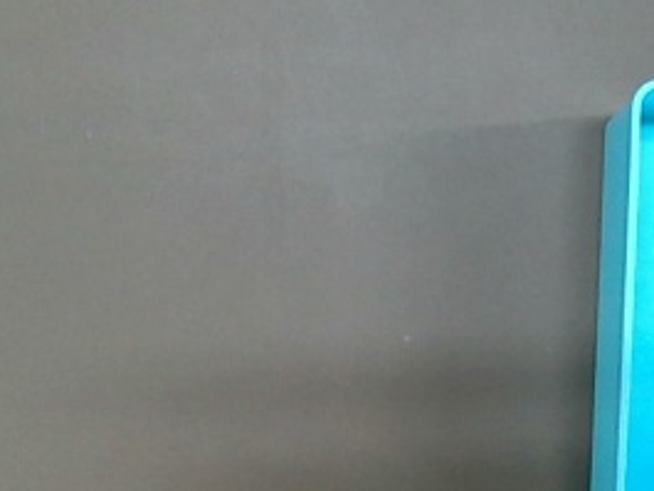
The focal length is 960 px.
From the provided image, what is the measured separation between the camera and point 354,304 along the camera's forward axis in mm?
600

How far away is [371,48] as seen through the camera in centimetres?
59.1

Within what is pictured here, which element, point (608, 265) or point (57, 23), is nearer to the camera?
point (608, 265)

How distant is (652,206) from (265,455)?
0.947 feet

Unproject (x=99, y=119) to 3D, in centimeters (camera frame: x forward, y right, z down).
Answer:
(60.4, -14.2, -7.9)

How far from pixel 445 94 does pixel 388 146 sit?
4.8 centimetres

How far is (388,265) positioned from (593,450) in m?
0.172

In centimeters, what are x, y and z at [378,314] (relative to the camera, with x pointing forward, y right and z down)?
(59.9, 3.3, 4.3)

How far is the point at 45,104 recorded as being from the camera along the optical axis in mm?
606

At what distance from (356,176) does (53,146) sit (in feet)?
0.629

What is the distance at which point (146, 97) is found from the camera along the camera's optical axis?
602 mm

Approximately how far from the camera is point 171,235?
605 millimetres

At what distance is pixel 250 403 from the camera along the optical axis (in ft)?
1.994

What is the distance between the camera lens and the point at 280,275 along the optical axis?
0.602 m

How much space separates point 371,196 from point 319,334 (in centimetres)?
9.3

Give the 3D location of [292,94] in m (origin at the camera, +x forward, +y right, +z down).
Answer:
(0.596, -0.021, -0.094)

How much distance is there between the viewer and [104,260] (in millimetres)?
609

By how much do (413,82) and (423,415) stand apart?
0.209 meters

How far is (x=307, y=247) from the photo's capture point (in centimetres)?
60.0

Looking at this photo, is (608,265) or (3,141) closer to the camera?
(608,265)
